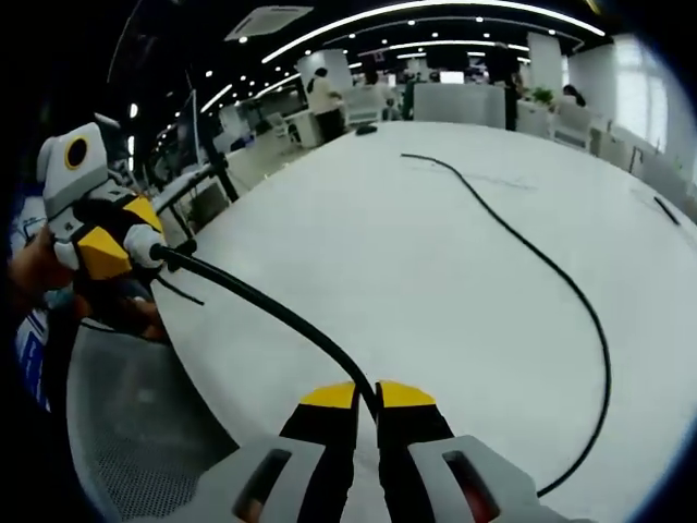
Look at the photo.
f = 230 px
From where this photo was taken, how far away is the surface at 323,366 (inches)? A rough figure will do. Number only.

8

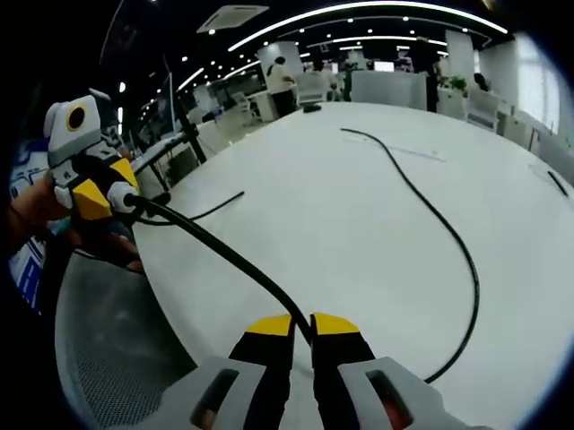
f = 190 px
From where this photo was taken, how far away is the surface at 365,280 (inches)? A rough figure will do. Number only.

8

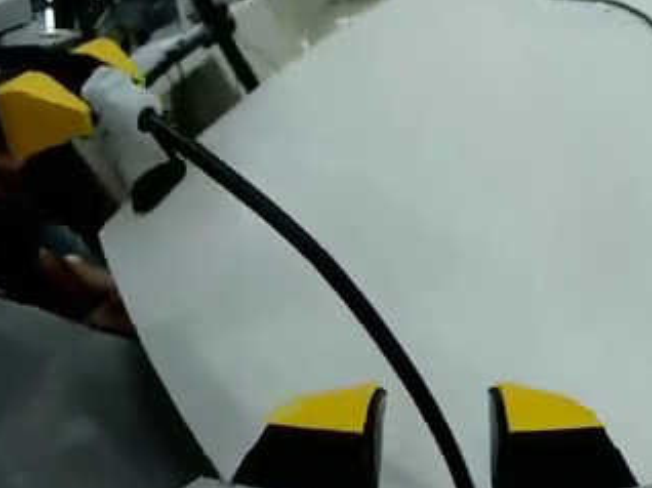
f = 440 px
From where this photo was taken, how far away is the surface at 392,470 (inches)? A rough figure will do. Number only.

8

